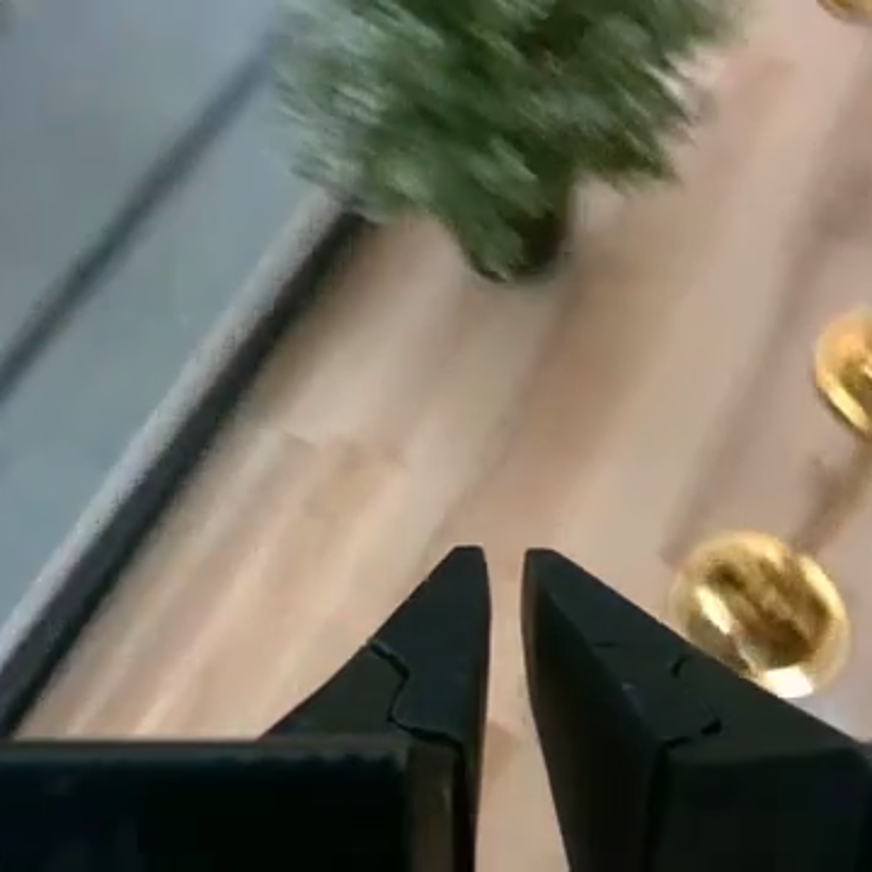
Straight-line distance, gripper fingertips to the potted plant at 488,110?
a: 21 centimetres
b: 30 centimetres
a
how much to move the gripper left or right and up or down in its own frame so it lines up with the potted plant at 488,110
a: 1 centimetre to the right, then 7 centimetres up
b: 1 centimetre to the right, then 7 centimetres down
a
